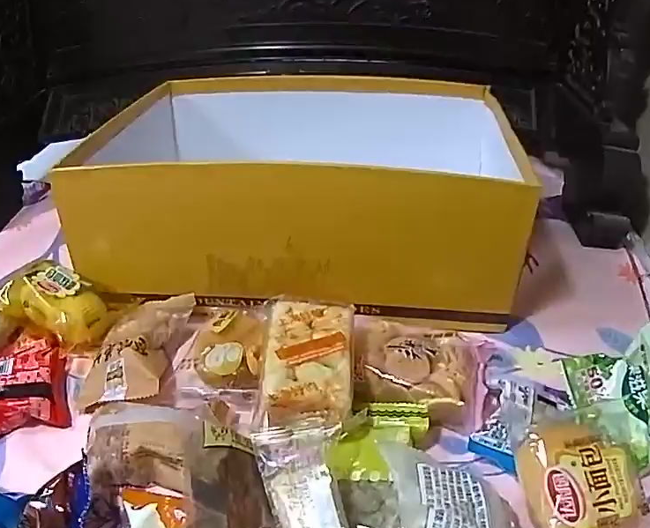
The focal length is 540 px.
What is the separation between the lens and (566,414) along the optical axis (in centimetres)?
26.3

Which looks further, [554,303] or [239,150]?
[239,150]

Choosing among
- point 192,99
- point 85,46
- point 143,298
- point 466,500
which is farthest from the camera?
point 85,46

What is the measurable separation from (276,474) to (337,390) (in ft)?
0.179

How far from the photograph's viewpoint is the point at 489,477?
10.75 inches

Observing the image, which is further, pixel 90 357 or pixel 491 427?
pixel 90 357

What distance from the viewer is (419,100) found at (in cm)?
50.2

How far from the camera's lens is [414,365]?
1.011 ft

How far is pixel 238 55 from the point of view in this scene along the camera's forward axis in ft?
1.998

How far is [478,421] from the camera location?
0.934 feet

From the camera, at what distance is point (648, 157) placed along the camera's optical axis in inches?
20.02

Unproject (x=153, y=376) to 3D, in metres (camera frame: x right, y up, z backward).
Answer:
(-0.105, -0.063, -0.314)

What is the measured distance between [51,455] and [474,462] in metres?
0.258

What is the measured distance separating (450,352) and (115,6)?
1.860 feet

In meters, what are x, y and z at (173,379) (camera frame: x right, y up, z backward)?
(-0.094, -0.067, -0.320)

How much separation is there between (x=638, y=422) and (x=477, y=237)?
0.150m

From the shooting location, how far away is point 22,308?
0.364 m

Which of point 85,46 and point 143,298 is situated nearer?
point 143,298

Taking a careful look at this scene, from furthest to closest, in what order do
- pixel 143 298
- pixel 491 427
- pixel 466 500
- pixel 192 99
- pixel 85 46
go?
pixel 85 46
pixel 192 99
pixel 143 298
pixel 491 427
pixel 466 500

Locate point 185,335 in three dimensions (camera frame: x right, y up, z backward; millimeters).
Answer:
(-95, -45, -359)

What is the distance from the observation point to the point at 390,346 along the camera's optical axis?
32.3 cm

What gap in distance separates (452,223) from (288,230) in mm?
101

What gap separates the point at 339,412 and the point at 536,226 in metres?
0.337
